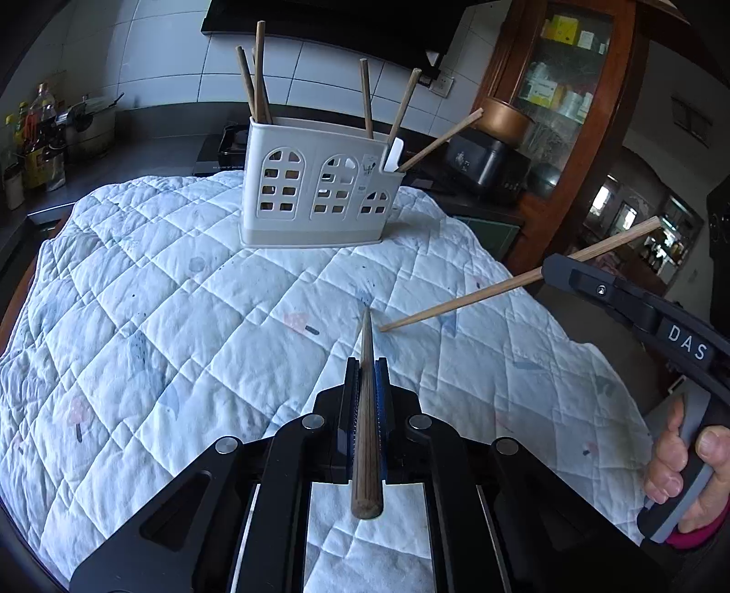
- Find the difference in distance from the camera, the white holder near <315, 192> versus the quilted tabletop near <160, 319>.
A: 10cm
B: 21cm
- A
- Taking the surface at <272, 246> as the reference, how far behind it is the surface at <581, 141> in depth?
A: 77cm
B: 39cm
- B
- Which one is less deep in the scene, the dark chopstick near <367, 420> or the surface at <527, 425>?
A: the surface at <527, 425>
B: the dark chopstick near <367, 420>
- B
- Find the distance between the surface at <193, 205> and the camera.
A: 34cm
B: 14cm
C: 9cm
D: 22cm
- A
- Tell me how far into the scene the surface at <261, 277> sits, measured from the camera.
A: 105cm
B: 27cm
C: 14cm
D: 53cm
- B
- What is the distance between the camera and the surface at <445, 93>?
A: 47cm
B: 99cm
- B
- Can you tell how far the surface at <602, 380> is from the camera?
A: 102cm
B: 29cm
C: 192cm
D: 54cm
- B
